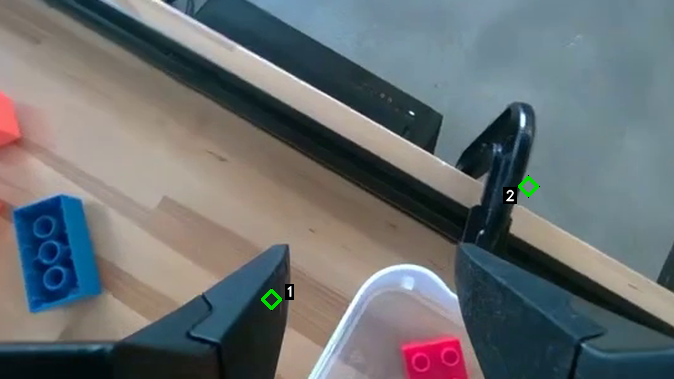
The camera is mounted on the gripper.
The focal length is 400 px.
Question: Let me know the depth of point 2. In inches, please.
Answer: 43.1in

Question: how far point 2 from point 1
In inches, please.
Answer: 45.0in

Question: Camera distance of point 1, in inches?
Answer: 3.3in

